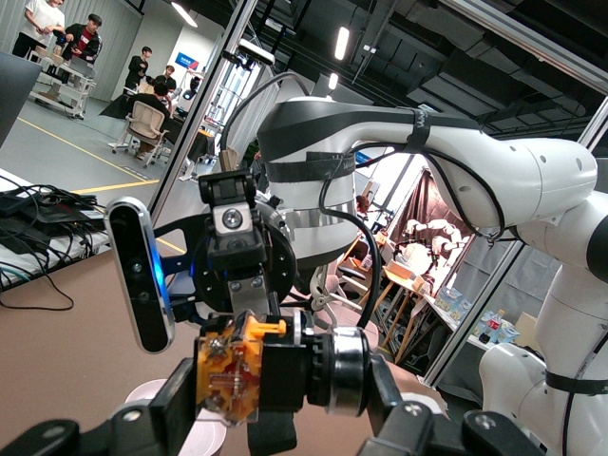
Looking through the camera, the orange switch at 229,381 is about 14 cm away.
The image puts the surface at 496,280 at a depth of 142 cm.
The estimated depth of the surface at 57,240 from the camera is 100 cm.
